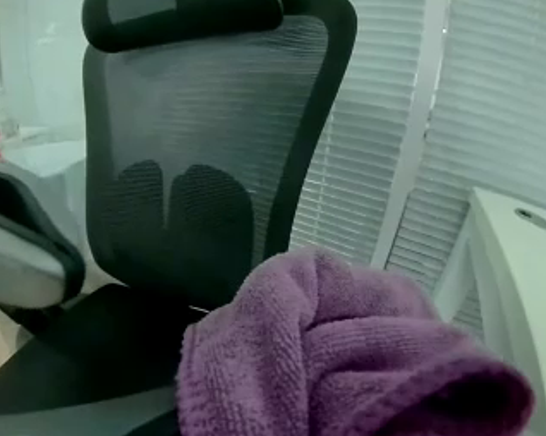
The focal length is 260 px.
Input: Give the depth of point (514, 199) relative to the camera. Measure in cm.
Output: approximately 35.9 centimetres
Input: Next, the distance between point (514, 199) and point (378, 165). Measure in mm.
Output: approximately 263 millimetres
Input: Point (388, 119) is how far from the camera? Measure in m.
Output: approximately 0.457 metres
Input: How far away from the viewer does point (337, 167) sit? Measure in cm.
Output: approximately 54.8 centimetres
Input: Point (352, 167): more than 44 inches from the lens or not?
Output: no
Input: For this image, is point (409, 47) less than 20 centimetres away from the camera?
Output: no
